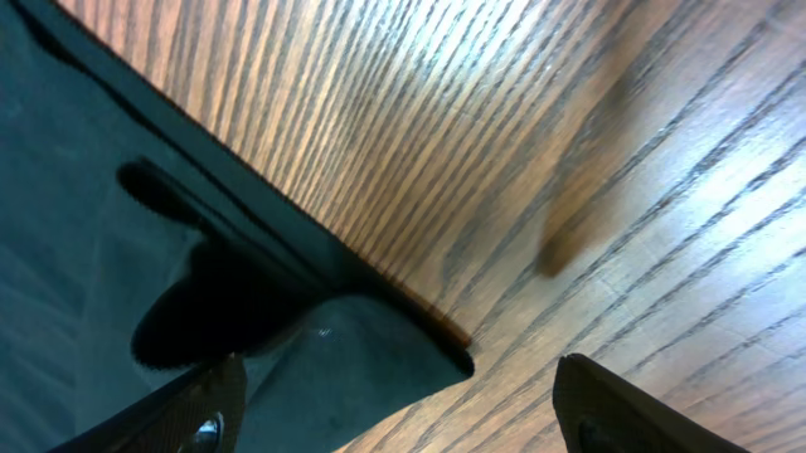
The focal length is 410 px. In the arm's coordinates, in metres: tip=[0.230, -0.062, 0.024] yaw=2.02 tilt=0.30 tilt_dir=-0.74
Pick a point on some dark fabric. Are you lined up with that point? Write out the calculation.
Dark fabric: at (93, 252)
Going straight down, the gripper lands at: (431, 283)
Error right in the image ≈ -0.138 m
Error up in the image ≈ -0.015 m (as if seen from straight overhead; perspective puts the point's pixel above the landing spot)
Image right, in the arm's axes = (cos(yaw), sin(yaw)) = (cos(2.02), sin(2.02)) = (-0.434, 0.901)
Image up, in the arm's axes = (-sin(yaw), cos(yaw)) = (-0.901, -0.434)
Move = error right · image right + error up · image up = -0.138 · (-0.434, 0.901) + (-0.015) · (-0.901, -0.434) = (0.073, -0.118) m
Target = tip + move = (0.230, -0.062) + (0.073, -0.118) = (0.303, -0.180) m
Distance to move = √(0.073² + (-0.118)²) = 0.139 m
Lined up (within 0.02 m)? 0.139 ≥ 0.02, so no
